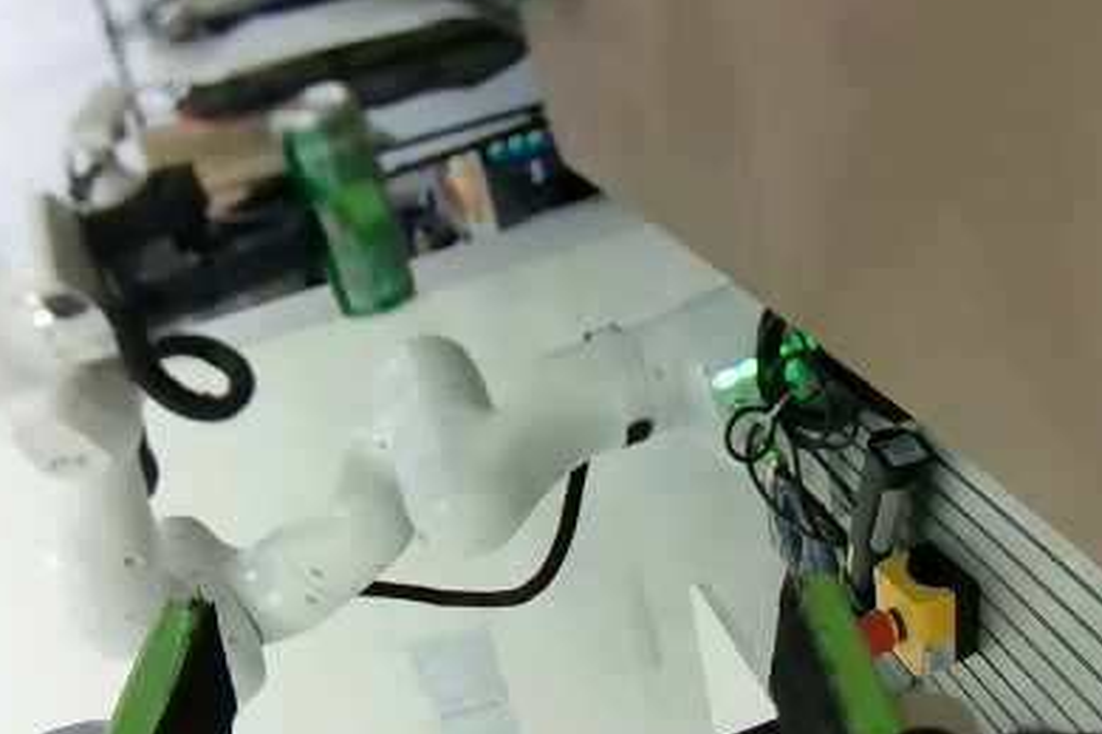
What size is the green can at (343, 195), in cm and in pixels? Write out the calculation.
Actual span: about 13.4 cm
Endpoints: (308, 91), (382, 310)
Apparent span = sqrt((382 - 308)^2 + (310 - 91)^2) = 231 px
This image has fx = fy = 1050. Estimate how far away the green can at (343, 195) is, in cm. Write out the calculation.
Distance = focal length * actual span / apparent span = 1050 * 13.4 / 231 = 60.9 cm
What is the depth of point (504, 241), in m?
1.757
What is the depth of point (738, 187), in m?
0.598
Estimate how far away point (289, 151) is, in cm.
59.1
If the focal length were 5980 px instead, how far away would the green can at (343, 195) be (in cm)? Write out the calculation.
Distance = focal length * actual span / apparent span = 5980 * 13.4 / 231 = 346.9 cm
